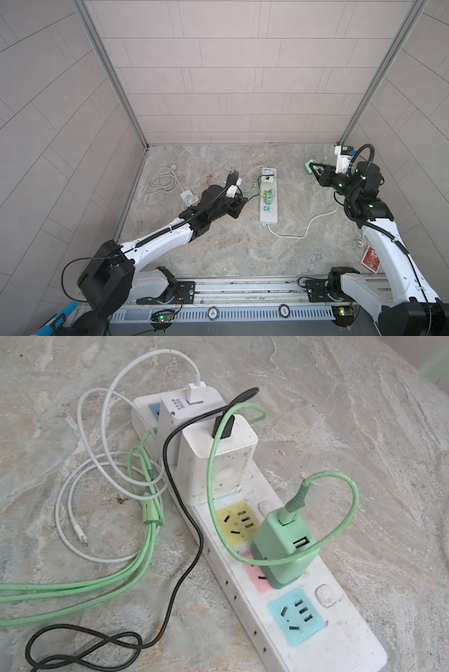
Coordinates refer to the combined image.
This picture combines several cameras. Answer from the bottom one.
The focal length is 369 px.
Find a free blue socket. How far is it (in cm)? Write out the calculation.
Position in the image: (298, 615)
Opposite edges: (278, 627), (314, 605)
Apparent size = sqrt((314 - 278)**2 + (627 - 605)**2) = 42 px
Real size ~ 3.2 cm
Depth = focal length * real size / apparent size = 369 * 3.2 / 42 = 28.1 cm
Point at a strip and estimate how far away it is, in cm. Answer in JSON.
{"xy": [320, 658], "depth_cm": 26.3}
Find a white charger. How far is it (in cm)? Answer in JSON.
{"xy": [223, 460], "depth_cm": 27.7}
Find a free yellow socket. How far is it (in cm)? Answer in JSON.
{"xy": [235, 522], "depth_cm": 30.8}
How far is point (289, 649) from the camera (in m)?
0.261
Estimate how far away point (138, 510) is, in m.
0.326
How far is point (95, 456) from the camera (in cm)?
34.5
